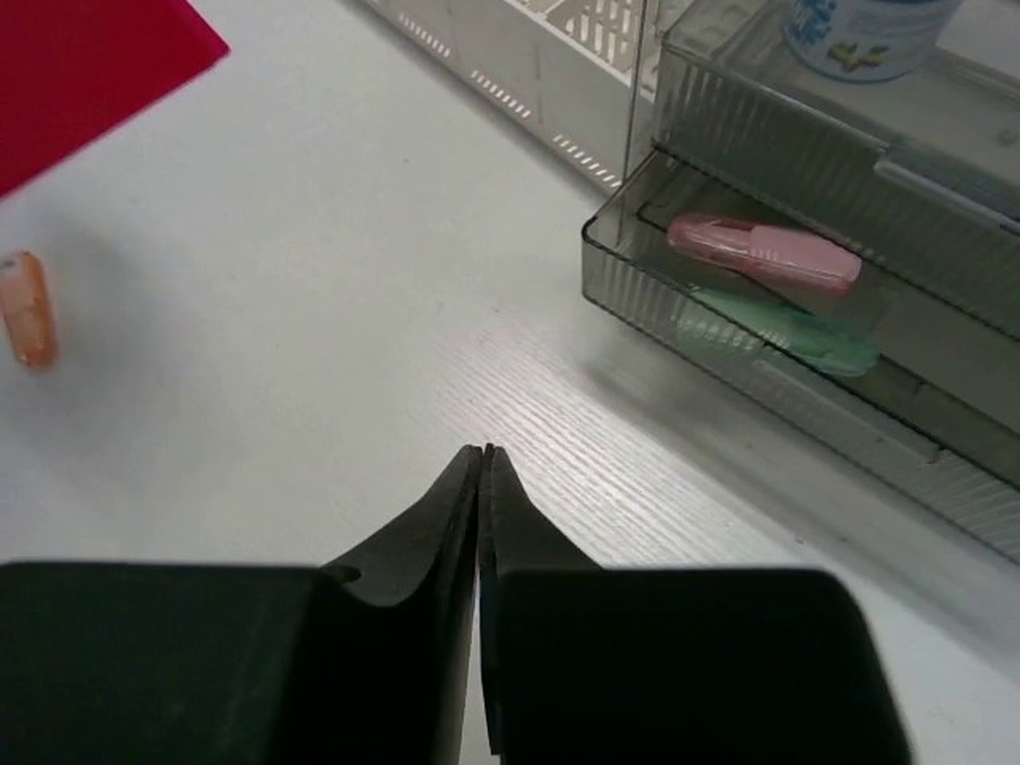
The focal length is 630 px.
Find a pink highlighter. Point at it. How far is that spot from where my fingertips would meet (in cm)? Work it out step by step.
Where the fingertips would meet: at (484, 461), depth ≈ 14.9 cm
Pink highlighter: at (741, 246), depth ≈ 29.0 cm
Ahead = object depth − fingertip depth = 29.0 − 14.9 = 14.1 cm
Right of the fingertips ≈ 11.4 cm
Down from the fingertips ≈ -8.4 cm
Total distance = √(ahead² + right² + down²) = √(14.1² + 11.4² + (-8.4)²) = 20.0 cm
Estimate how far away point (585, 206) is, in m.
0.39
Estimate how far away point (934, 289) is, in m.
0.23
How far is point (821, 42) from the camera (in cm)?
25.7
